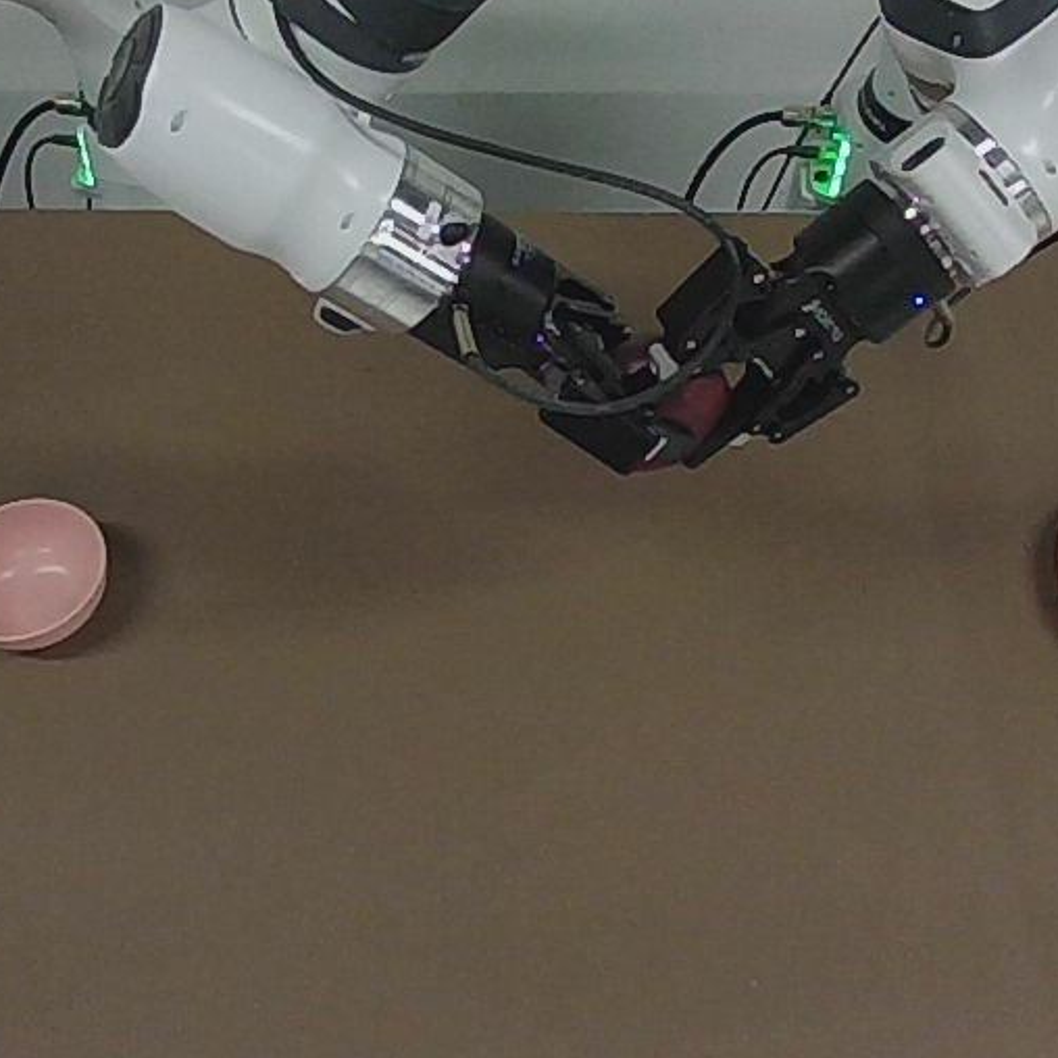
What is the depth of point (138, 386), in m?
1.108
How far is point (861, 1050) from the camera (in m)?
0.804
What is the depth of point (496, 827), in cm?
88.3
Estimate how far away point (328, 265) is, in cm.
60.7
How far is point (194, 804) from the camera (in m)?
0.890
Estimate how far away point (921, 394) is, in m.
1.109
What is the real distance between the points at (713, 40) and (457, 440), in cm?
103.4
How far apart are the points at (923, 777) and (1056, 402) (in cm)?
38.0
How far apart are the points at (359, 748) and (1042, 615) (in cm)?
52.7
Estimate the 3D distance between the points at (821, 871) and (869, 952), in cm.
5.8
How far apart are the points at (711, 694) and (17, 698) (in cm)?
50.9
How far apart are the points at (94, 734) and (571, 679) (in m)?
0.348
